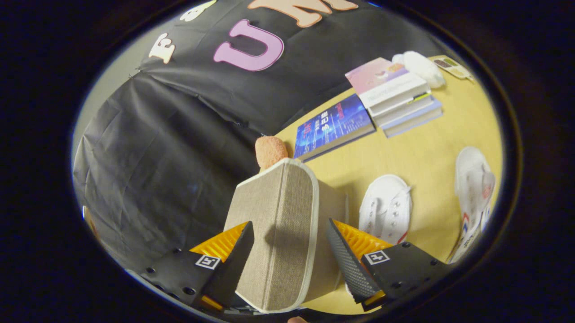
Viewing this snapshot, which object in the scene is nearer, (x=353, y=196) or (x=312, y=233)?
(x=312, y=233)

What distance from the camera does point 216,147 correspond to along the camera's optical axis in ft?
2.42

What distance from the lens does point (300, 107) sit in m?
0.72

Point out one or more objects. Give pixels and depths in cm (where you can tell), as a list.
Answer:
- beige linen storage box (278, 224): 15.3 cm
- white lace-up shoe (386, 208)
- blue book (335, 125): 38.4 cm
- yellow table (426, 152)
- small card (453, 67)

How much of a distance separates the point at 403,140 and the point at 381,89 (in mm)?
134

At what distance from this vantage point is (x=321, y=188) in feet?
0.75

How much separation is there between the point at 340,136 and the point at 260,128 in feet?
2.12

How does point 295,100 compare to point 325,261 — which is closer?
point 325,261

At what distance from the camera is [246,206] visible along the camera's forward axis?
22.7cm

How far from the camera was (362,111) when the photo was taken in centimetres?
32.7

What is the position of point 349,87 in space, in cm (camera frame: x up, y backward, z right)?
(43.0, -55.7, 27.3)

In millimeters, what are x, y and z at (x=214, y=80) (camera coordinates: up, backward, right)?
(547, -589, -420)

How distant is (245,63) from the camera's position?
1.647ft

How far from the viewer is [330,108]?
1.469 feet

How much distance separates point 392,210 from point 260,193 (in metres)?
0.21

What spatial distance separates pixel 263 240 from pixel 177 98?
1.02m

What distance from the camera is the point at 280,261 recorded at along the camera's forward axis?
0.429ft

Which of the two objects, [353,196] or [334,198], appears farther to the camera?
[353,196]
